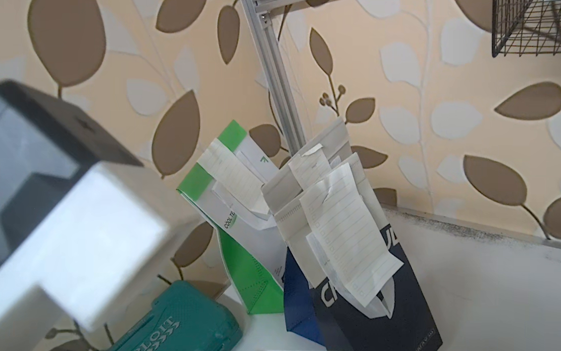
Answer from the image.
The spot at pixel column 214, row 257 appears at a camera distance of 722 mm.
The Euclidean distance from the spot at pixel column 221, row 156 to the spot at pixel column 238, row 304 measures 266 mm.
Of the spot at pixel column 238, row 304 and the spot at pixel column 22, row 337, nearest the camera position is the spot at pixel column 22, row 337.
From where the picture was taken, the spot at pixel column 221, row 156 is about 563 mm away.
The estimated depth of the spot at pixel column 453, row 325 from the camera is 456 mm.
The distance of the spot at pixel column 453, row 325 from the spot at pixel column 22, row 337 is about 508 mm.
